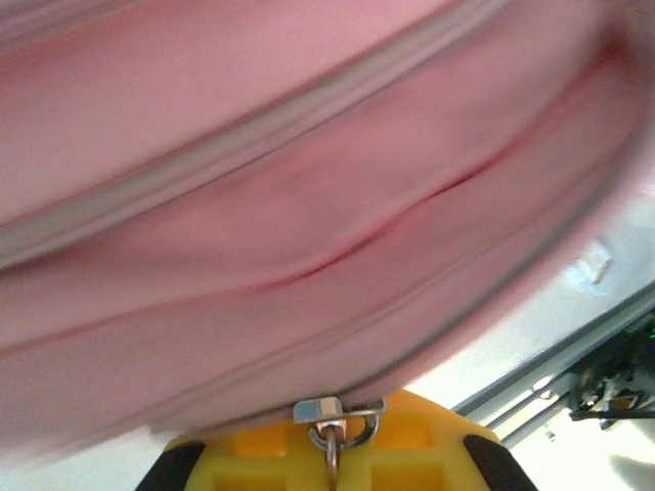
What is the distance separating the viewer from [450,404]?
0.919 ft

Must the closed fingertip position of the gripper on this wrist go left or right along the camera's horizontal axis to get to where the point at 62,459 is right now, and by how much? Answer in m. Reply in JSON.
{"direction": "left", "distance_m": 0.107}

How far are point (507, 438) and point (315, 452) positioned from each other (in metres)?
0.338

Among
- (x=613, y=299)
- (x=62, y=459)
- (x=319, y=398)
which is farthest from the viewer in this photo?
(x=613, y=299)

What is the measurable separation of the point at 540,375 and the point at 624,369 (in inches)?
5.15

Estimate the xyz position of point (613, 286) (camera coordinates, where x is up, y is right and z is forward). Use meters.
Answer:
(-0.038, 0.249, 0.348)

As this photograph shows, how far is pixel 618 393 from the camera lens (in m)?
0.395

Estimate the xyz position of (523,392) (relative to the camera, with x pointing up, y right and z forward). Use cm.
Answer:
(-12.2, 16.0, 32.6)

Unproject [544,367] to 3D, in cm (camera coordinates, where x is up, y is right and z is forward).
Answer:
(-10.4, 18.0, 33.2)

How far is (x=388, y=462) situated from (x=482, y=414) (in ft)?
0.939

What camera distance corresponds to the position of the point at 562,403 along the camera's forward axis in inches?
14.54

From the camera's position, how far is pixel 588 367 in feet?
1.215

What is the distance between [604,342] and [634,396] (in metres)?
0.074

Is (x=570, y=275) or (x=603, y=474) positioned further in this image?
(x=603, y=474)

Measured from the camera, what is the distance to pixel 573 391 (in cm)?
37.3

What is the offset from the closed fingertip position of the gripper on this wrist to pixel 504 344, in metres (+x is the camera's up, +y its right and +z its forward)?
(-0.039, 0.126, 0.197)

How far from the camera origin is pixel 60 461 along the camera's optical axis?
0.158 m

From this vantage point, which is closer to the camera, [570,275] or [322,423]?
[322,423]

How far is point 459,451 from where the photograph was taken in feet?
0.195

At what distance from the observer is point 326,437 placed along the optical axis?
0.212ft

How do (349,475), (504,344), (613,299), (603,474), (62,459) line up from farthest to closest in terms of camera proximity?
(603,474), (613,299), (504,344), (62,459), (349,475)

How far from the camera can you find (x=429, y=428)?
6.8 cm

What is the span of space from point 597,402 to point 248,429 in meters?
0.439

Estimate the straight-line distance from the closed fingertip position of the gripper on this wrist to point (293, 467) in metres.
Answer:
0.035

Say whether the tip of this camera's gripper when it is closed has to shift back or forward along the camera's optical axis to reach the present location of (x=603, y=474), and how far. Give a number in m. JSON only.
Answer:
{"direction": "forward", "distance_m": 0.381}

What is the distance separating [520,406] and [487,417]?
0.042m
